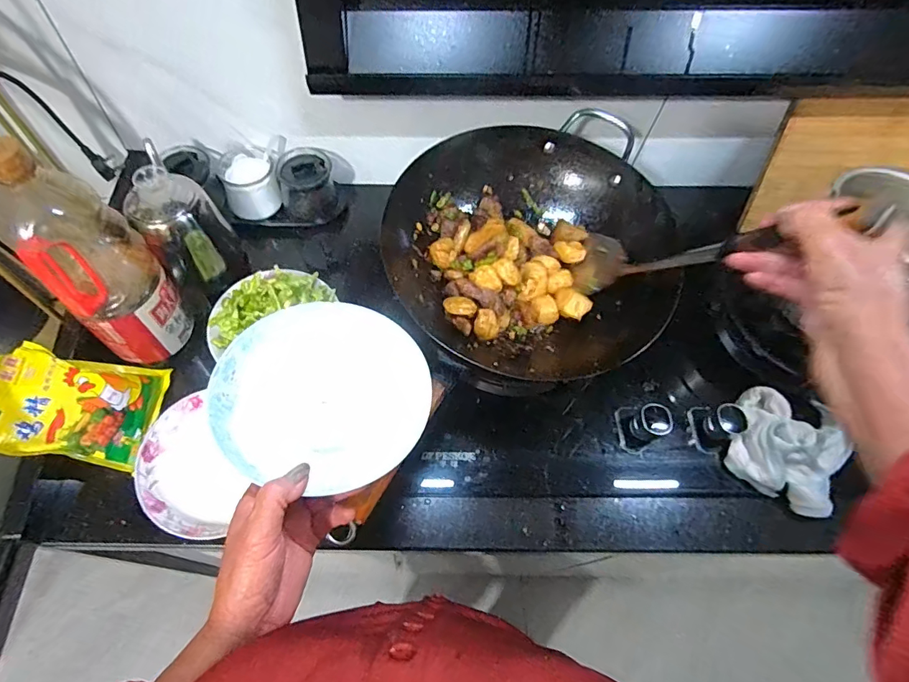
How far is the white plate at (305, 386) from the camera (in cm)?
38.4
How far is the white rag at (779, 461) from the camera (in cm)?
53.9
